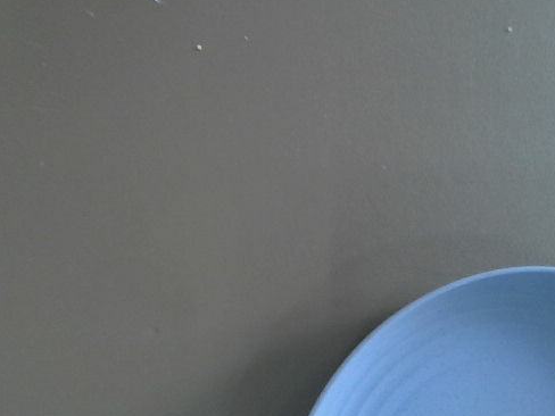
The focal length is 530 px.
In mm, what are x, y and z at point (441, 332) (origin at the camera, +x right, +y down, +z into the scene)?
(77, 59, 248)

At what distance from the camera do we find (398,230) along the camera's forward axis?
25.8 centimetres

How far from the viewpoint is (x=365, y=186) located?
0.843ft

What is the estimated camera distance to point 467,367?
0.830 ft

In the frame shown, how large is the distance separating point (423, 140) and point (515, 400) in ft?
0.445

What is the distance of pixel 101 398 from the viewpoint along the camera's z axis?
0.766ft

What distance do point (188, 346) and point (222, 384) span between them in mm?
24

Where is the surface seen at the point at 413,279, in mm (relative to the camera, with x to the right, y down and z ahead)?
(67, 35, 259)

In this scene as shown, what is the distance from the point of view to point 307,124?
254 mm

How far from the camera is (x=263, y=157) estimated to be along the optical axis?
0.250 meters

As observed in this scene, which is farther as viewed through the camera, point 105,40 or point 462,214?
point 462,214

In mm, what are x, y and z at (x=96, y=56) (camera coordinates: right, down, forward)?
(-81, -68, 240)

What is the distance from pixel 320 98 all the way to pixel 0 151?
0.146 meters

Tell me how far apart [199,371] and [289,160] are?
0.350 ft

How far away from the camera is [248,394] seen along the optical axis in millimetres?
243

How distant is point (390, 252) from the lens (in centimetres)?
25.7

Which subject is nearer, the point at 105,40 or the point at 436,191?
the point at 105,40

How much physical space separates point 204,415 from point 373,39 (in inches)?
7.72

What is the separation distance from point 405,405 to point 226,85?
0.172 m

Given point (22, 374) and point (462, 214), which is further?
point (462, 214)

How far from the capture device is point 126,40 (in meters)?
0.242
